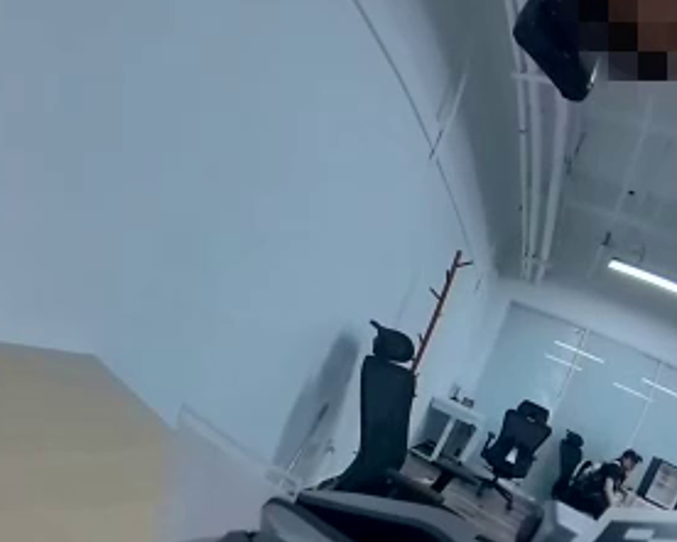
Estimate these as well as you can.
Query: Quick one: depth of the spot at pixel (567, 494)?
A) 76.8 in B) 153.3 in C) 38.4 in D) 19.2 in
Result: B) 153.3 in
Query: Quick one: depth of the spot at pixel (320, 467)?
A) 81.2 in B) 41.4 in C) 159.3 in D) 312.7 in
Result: A) 81.2 in
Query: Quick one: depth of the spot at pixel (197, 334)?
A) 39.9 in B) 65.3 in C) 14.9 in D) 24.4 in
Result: A) 39.9 in
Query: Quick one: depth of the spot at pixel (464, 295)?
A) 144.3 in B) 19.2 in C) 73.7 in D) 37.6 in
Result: A) 144.3 in
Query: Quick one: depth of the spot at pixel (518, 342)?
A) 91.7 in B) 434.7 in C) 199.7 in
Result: C) 199.7 in
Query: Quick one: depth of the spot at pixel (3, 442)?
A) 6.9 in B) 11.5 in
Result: B) 11.5 in
